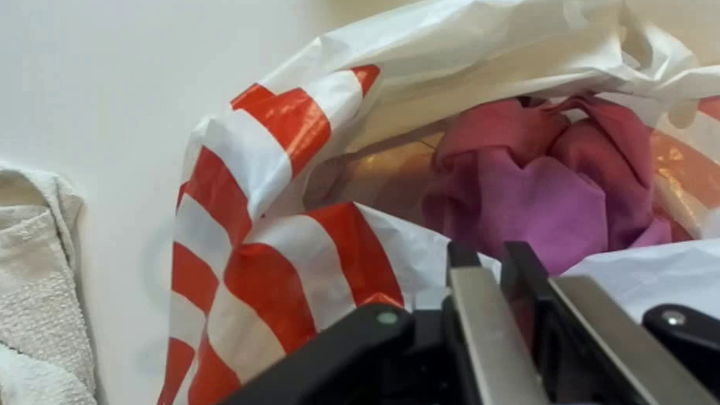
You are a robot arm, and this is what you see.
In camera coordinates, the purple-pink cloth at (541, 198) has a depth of 270 millimetres.
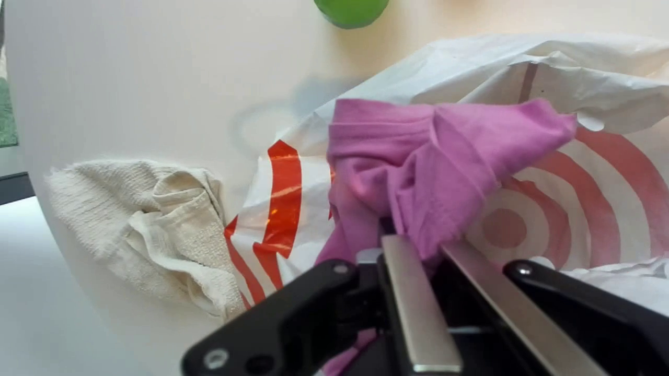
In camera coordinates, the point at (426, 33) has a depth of 381 millimetres.
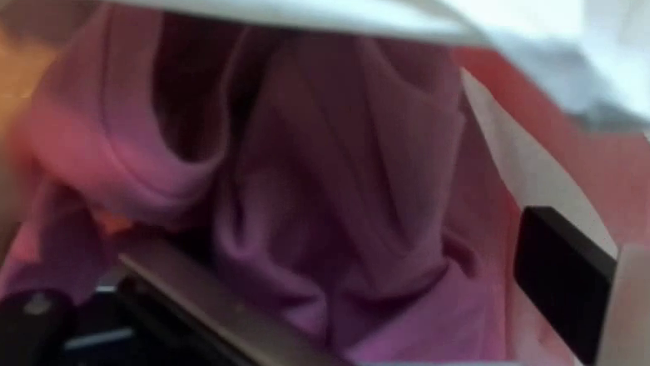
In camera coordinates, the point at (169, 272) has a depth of 110 millimetres.
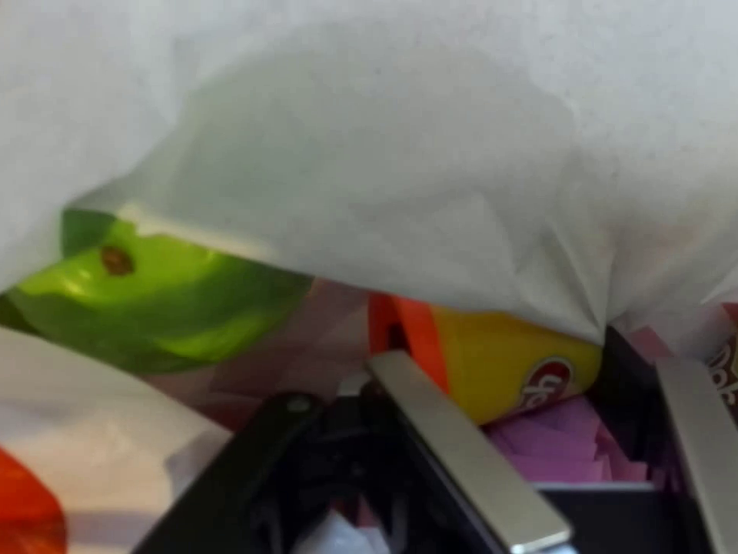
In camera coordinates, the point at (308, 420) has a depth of 107 millimetres.
